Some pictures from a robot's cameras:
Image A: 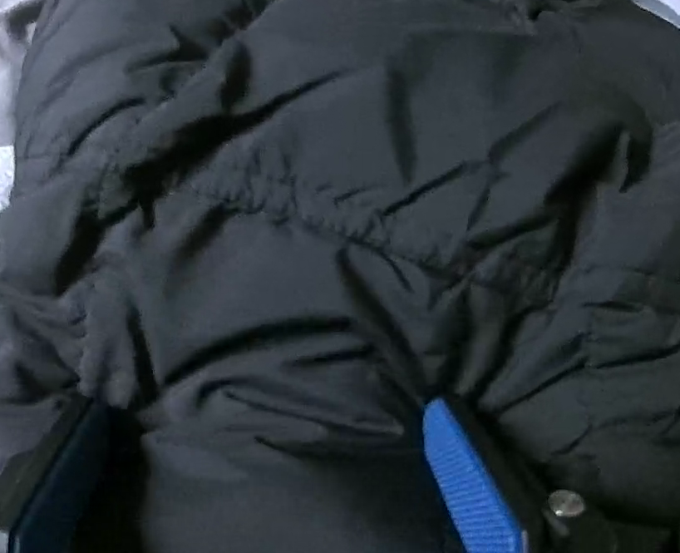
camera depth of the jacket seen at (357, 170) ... 0.11 metres
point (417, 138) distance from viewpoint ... 0.11 metres
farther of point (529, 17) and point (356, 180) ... point (529, 17)
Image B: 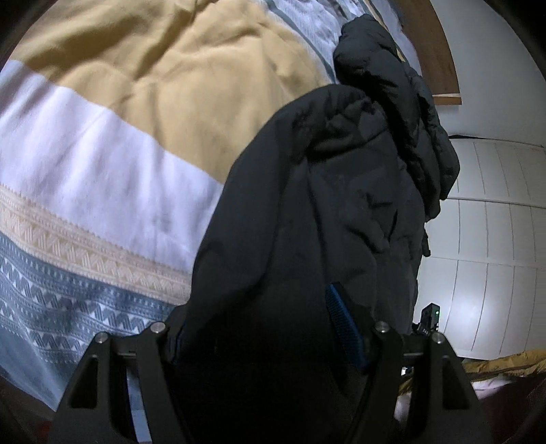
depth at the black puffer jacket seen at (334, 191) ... 0.13 metres
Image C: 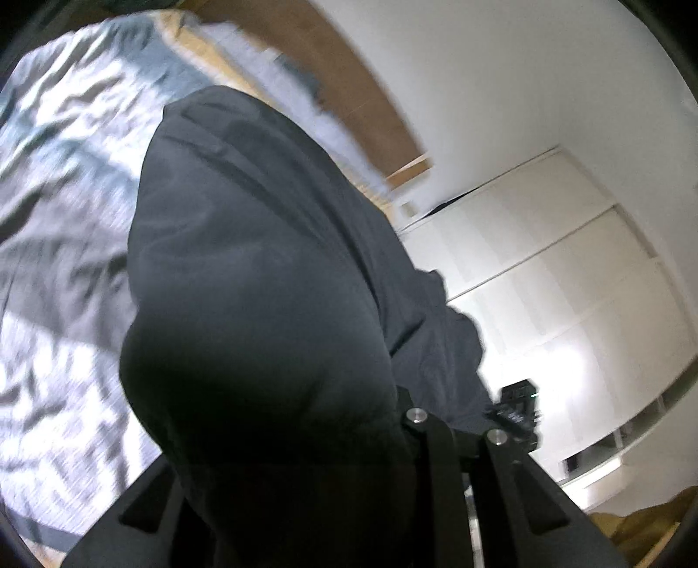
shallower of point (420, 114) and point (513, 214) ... point (420, 114)
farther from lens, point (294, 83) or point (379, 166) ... point (379, 166)
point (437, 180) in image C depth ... 1.85 metres
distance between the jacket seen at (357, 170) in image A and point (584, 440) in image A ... 0.08 metres
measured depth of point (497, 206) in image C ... 1.81 metres
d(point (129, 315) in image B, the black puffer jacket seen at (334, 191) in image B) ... 0.14 metres
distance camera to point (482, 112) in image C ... 1.35 metres
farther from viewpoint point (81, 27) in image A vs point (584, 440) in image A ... point (81, 27) in image A
